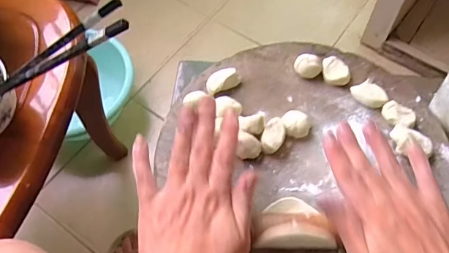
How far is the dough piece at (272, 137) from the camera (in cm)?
41.0
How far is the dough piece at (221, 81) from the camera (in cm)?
44.5
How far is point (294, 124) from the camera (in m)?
0.41
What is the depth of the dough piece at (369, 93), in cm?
43.5
